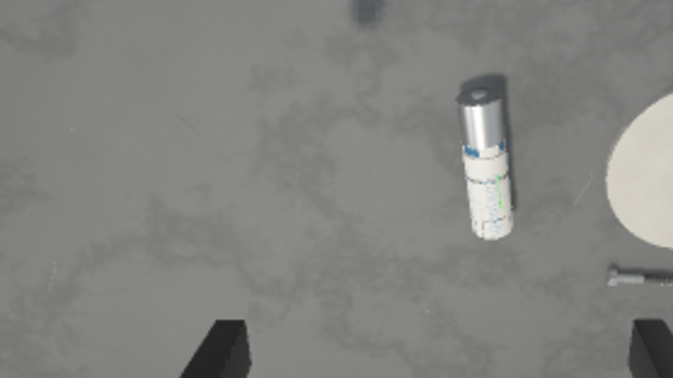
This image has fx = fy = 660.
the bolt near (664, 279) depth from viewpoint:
29.9 cm
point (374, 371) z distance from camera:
35.8 cm
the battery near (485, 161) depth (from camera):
26.3 cm
